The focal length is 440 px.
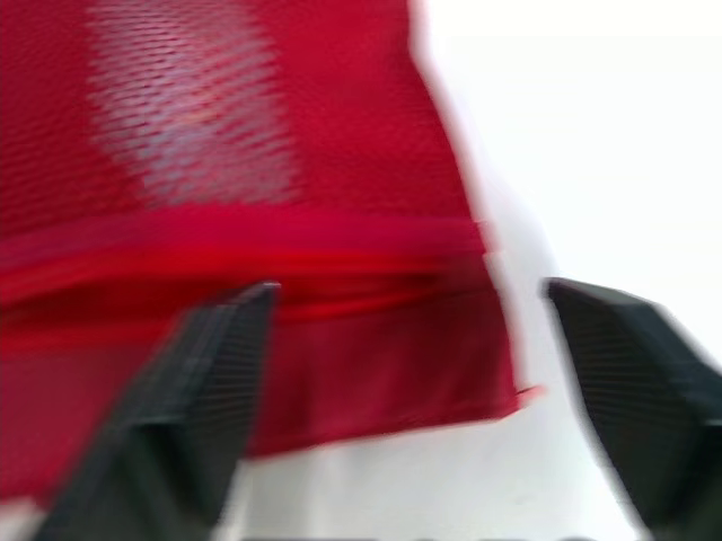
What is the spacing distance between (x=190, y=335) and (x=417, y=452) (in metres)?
0.07

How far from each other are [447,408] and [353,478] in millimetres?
31

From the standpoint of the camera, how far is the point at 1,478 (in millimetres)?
106

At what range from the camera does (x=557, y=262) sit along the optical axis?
0.15 metres

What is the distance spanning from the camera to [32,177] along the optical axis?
0.12 meters

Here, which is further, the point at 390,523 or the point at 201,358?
the point at 390,523

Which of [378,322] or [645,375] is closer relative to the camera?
[645,375]

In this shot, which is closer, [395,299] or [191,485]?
[191,485]

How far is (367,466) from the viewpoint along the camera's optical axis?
0.11m

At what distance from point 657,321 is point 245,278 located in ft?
0.28

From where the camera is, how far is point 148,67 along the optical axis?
0.14 metres

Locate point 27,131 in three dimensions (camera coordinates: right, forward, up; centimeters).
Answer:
(-9.3, 12.1, 3.8)

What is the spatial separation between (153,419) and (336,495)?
6.8 centimetres

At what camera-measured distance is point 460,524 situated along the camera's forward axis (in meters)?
0.11

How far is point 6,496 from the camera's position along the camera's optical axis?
104 millimetres

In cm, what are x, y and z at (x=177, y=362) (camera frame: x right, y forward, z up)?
(-2.7, 6.4, -1.4)

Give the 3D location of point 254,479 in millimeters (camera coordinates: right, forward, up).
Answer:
(-27, 107, -52)

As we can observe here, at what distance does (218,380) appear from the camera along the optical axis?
67 millimetres

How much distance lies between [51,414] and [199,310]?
0.239 ft

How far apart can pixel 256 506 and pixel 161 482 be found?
0.176ft

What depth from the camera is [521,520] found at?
111mm
